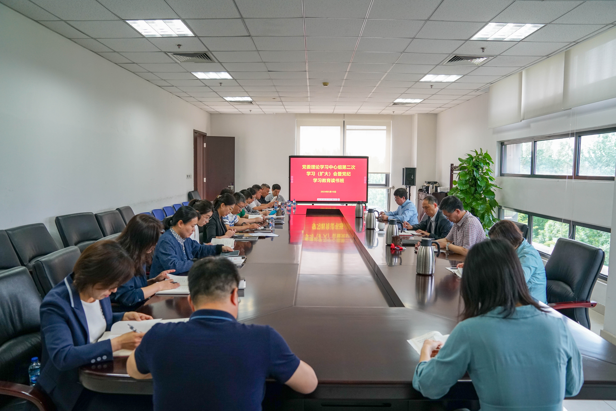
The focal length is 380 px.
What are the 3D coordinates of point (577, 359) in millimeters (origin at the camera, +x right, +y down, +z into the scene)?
(809, 463, 1128)

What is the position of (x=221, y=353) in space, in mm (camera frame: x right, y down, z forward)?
(-224, 381, 970)

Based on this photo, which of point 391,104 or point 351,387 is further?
point 391,104

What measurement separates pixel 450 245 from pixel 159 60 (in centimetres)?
436

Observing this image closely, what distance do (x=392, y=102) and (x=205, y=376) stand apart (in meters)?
7.86

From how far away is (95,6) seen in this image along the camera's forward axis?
341 centimetres

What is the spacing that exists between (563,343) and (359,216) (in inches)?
187

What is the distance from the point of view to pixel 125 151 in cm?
569

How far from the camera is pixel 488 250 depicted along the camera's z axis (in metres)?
1.16

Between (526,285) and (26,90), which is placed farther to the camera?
(26,90)

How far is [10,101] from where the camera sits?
3545 millimetres

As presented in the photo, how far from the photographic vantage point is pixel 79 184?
461 cm

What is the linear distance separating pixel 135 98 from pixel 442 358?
6.24 meters

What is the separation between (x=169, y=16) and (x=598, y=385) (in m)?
4.06

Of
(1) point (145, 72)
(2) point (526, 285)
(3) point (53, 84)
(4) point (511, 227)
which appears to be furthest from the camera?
(1) point (145, 72)

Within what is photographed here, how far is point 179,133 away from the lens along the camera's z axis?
802cm

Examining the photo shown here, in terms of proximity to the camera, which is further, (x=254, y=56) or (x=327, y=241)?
(x=254, y=56)

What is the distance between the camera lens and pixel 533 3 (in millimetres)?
3217

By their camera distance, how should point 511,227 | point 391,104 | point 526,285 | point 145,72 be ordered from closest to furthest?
point 526,285 < point 511,227 < point 145,72 < point 391,104

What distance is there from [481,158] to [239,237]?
439 centimetres

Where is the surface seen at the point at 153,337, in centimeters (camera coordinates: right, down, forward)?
(-42, 36, 102)

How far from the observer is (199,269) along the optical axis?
3.73ft

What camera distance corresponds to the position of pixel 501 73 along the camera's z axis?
5.60 metres
